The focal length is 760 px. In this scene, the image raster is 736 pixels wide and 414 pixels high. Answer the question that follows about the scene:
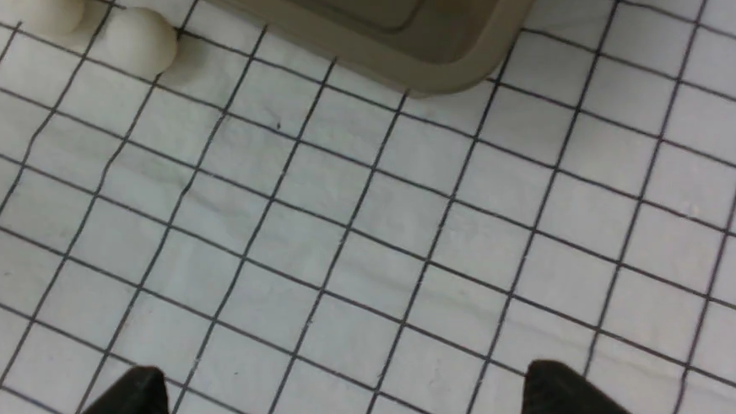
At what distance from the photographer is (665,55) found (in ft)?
1.534

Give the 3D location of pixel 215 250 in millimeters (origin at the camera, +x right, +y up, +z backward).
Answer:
(-86, -24, -428)

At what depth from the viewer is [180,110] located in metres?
0.452

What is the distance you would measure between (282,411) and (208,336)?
0.058 metres

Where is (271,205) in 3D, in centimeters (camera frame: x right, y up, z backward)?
(-5.5, 0.1, -43.7)

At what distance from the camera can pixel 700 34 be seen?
472 millimetres

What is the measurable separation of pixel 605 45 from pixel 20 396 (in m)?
0.390

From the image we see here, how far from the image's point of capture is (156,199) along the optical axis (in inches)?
17.17

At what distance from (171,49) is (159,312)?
15.4cm

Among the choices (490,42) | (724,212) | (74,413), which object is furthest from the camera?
(724,212)

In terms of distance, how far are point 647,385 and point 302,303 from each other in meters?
0.187

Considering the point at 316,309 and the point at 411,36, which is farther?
the point at 411,36

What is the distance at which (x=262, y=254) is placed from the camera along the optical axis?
42.8cm

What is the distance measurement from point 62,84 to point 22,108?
2.8 centimetres

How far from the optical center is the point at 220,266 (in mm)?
426

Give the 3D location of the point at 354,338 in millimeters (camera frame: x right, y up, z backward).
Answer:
(-8, -72, -415)

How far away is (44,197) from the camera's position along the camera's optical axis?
0.436 metres

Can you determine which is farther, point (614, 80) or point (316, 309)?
point (614, 80)

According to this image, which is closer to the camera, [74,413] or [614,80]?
[74,413]

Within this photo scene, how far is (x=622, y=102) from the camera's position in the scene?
0.459 meters

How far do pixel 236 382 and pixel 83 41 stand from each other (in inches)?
9.02

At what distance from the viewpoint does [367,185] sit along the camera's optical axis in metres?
0.441

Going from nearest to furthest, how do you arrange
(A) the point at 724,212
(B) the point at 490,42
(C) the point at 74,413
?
(B) the point at 490,42 → (C) the point at 74,413 → (A) the point at 724,212
